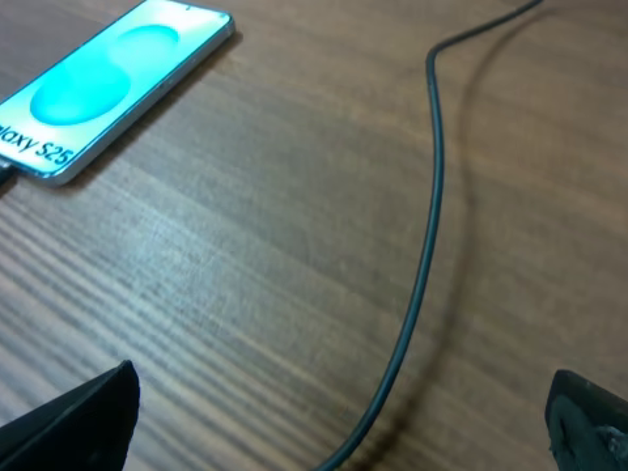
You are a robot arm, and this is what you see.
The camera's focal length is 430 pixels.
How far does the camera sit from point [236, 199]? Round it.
In this image, the depth of point [236, 199] is roughly 19 centimetres.
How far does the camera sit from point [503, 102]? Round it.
In this image, the depth of point [503, 102] is roughly 22 centimetres.
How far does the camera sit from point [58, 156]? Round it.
In this image, the depth of point [58, 156] is roughly 20 centimetres.
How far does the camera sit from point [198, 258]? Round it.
In this image, the depth of point [198, 258] is roughly 18 centimetres.
